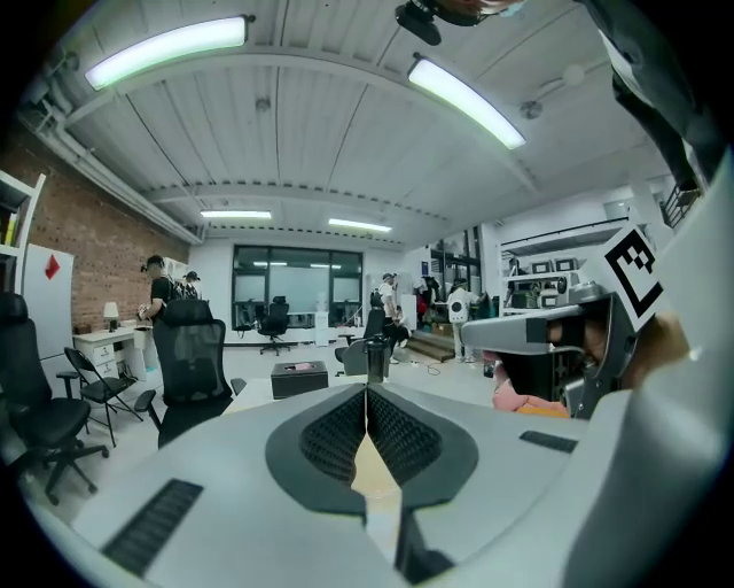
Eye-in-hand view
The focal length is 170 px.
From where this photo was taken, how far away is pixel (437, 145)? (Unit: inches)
about 62.0 in
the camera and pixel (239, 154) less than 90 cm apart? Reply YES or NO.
NO
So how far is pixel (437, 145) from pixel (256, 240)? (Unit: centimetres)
about 426.2 cm
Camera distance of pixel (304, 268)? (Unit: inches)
about 177.1 in
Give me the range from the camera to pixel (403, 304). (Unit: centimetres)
about 478.7 cm
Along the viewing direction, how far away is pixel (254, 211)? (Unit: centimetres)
about 231.8 cm
